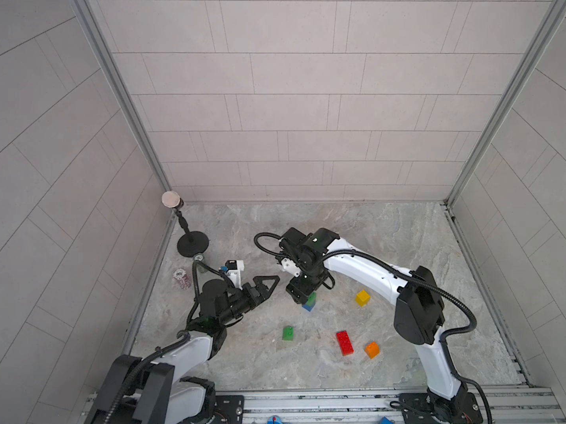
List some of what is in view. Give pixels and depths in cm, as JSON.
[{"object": "long red lego brick", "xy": [343, 338], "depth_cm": 84.2}, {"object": "pink white small cup", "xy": [185, 283], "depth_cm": 93.4}, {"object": "small green lego brick", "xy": [287, 333], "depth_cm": 84.6}, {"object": "black microphone stand", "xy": [194, 244], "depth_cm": 106.0}, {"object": "orange square lego brick", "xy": [373, 350], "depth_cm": 82.2}]
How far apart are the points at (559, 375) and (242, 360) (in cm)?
83.0
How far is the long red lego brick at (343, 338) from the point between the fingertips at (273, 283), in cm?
25.8
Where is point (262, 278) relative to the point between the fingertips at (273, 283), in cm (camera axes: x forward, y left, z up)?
-7.5, 2.3, 2.9
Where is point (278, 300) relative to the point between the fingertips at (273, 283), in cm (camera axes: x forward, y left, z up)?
10.4, -0.4, -7.4
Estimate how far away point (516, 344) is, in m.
0.89
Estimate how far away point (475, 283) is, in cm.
97.7
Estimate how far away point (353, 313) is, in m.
0.91
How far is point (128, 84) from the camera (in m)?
0.88
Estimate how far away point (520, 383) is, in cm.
79.2
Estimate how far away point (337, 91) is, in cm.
90.6
